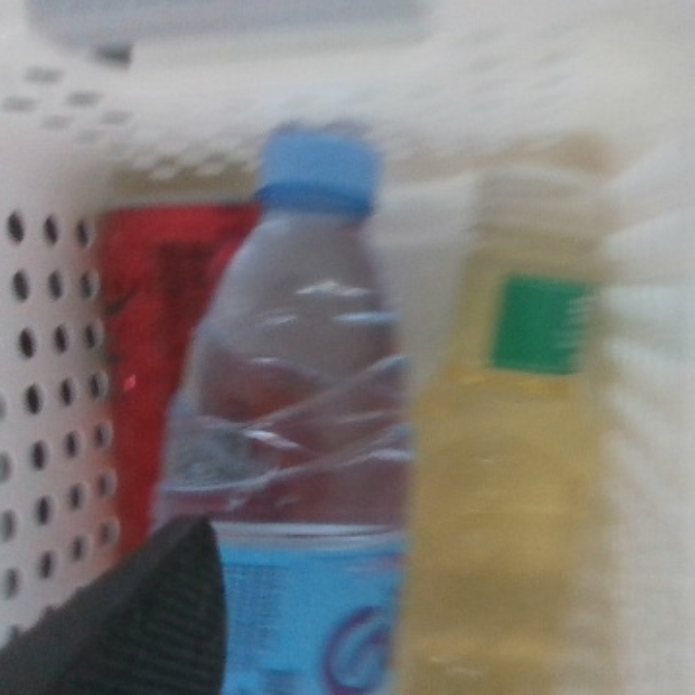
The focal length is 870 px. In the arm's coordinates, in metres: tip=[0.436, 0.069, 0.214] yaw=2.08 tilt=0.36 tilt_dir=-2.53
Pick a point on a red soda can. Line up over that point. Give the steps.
Red soda can: at (161, 338)
Where the gripper would land: (506, 430)
Offset right in the image ≈ -0.101 m
Offset up in the image ≈ 0.036 m
Image right, in the arm's axes = (cos(yaw), sin(yaw)) = (cos(2.08), sin(2.08)) = (-0.487, 0.873)
Image up, in the arm's axes = (-sin(yaw), cos(yaw)) = (-0.873, -0.487)
Move = offset right * image right + offset up * image up = -0.101 * (-0.487, 0.873) + 0.036 * (-0.873, -0.487) = (0.018, -0.106) m
New position = tip + move = (0.436, 0.069) + (0.018, -0.106) = (0.454, -0.037) m
Length of the move = sqrt(0.018^2 + (-0.106)^2) = 0.108 m
Lined up to begin with (within 0.02 m)? 0.108 >= 0.02, so no
